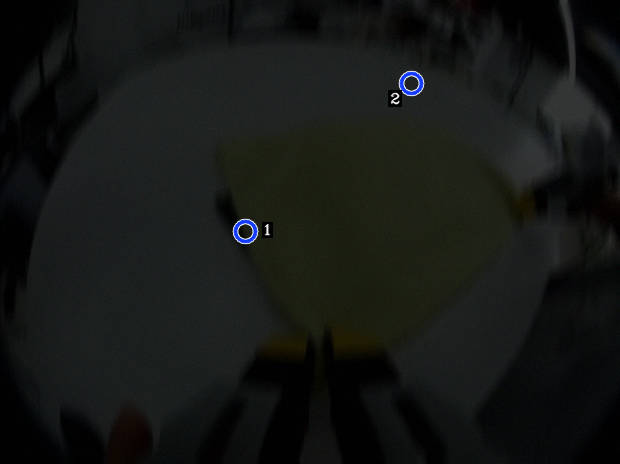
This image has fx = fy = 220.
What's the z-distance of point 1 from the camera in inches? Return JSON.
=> {"answer_in": 6.0}
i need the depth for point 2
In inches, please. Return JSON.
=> {"answer_in": 17.6}
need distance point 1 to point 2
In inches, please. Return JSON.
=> {"answer_in": 23.5}
